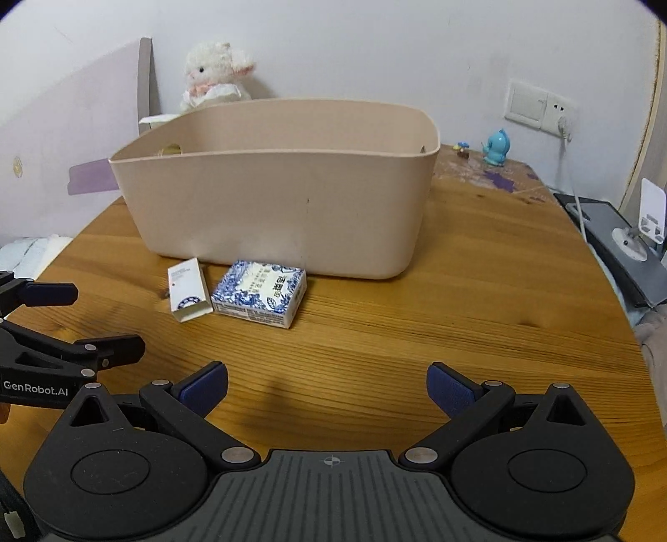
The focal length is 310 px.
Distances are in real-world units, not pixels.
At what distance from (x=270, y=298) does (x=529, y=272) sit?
263mm

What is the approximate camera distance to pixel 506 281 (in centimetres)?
27.2

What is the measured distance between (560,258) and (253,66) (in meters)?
0.582

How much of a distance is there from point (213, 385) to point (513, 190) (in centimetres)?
50.9

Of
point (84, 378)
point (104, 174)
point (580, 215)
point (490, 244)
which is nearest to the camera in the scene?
point (84, 378)

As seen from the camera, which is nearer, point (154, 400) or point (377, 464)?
point (377, 464)

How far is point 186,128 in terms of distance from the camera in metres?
0.328

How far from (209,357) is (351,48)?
0.591 metres

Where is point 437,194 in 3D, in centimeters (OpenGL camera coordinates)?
(14.4, 13.7, -39.4)

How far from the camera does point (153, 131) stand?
10.92 inches

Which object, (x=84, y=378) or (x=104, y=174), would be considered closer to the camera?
(x=84, y=378)

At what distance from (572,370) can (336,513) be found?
255mm

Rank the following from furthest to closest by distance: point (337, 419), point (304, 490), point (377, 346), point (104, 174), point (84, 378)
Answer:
point (104, 174) > point (377, 346) > point (337, 419) > point (84, 378) > point (304, 490)

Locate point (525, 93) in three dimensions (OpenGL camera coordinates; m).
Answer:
(0.388, 0.402, -0.436)

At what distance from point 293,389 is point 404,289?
128 millimetres

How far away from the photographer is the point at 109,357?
0.145 m

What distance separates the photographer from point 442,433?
66 millimetres

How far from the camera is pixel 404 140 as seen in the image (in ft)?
1.071

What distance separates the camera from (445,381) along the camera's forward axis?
115mm

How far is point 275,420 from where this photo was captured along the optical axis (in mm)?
183

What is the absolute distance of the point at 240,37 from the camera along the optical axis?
0.462 meters

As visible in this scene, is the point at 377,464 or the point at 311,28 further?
the point at 311,28

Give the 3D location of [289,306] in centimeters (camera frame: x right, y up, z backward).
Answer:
(-3.1, -0.9, -22.3)
